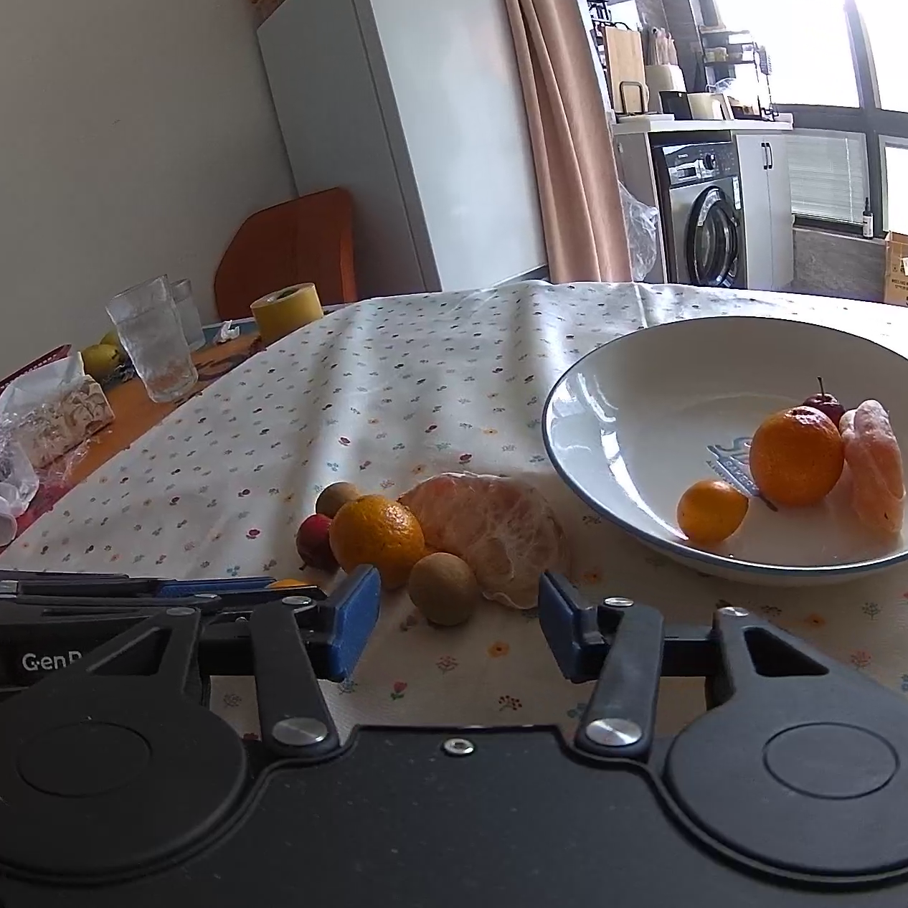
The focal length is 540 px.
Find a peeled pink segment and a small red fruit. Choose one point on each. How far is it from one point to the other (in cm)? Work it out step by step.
Peeled pink segment: at (873, 462), depth ≈ 15.7 cm
Small red fruit: at (312, 540), depth ≈ 22.8 cm
Gap in the image plane ≈ 22.4 cm
Depth gap = 22.8 - 15.7 = 7.1 cm
Straight-line distance = √(gap in the image plane² + depth gap²) = √(22.4² + 7.1²) = 23.5 cm
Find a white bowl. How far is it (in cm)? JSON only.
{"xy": [663, 407], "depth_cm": 27.1}
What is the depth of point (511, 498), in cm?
21.9
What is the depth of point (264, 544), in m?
0.259
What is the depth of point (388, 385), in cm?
39.9
